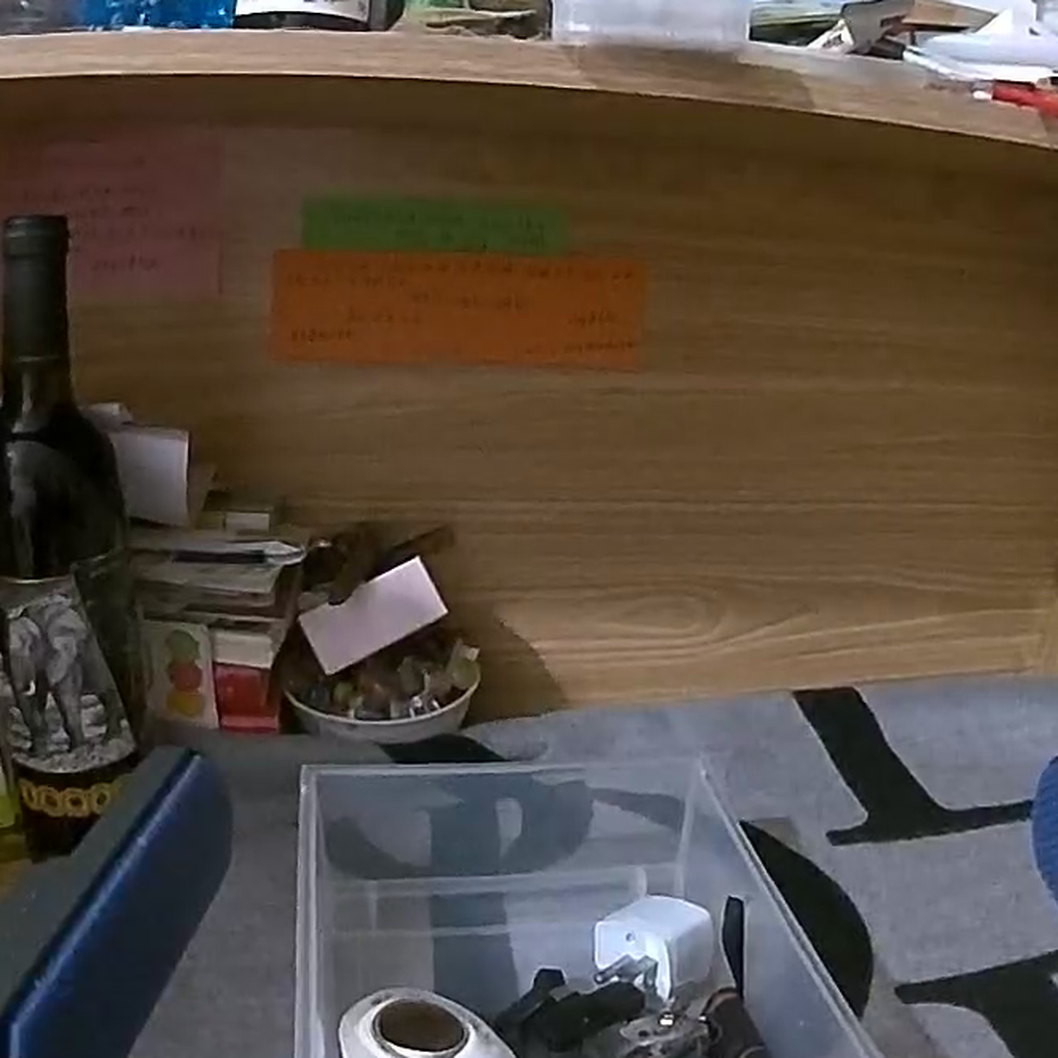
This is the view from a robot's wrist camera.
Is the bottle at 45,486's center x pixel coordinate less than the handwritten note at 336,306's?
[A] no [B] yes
[B]
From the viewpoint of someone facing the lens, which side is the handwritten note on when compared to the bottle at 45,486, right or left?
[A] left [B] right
[A]
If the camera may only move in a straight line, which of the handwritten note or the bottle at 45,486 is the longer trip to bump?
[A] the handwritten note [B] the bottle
[A]
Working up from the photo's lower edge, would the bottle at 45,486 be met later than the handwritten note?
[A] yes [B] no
[B]
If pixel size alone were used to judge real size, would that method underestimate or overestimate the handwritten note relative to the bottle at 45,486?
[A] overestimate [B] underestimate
[B]
